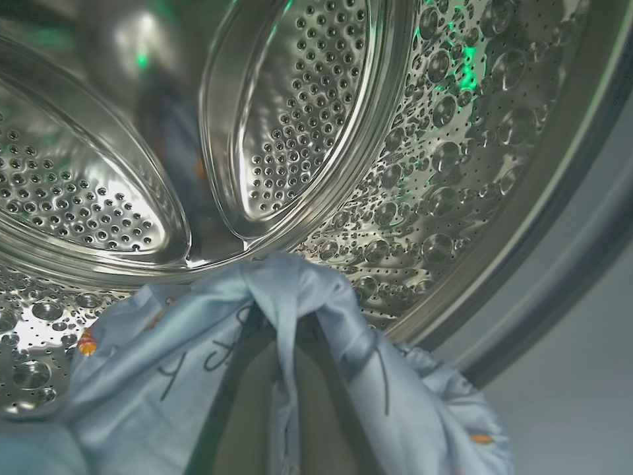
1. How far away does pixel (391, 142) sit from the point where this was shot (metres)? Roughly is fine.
0.34
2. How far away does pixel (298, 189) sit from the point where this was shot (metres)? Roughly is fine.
0.41
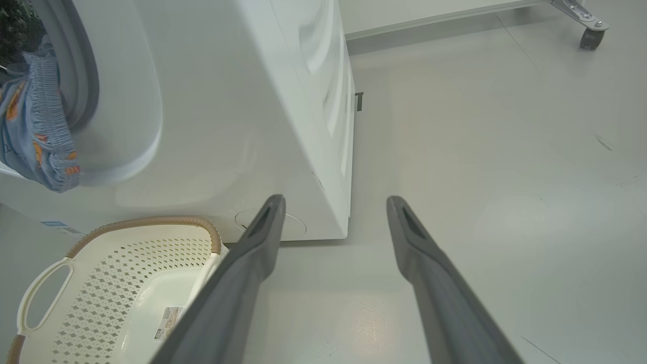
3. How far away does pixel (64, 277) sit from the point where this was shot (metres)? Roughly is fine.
0.39
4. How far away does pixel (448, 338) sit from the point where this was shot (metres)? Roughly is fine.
0.06
